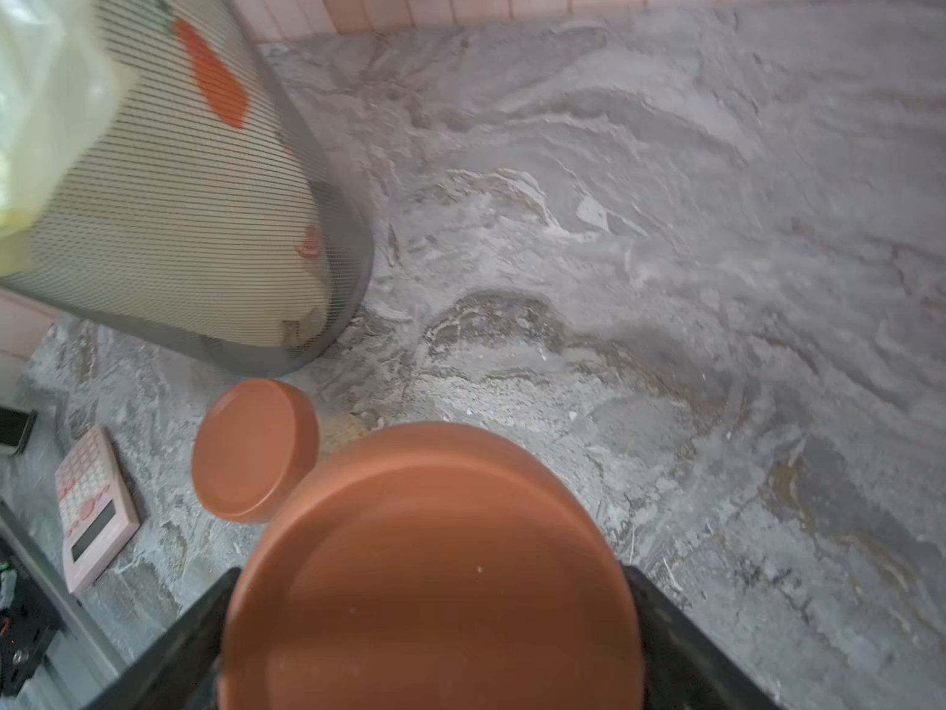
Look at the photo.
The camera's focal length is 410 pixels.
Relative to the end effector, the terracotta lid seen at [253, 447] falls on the left.
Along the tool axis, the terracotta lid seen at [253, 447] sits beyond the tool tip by 13.7 cm.
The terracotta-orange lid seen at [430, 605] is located 1.9 cm from the end effector's fingertips.
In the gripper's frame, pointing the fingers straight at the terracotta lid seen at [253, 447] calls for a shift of 11.2 cm left and 6.8 cm down.
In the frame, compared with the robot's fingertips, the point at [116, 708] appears lower.
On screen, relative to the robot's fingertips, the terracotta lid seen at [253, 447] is higher.
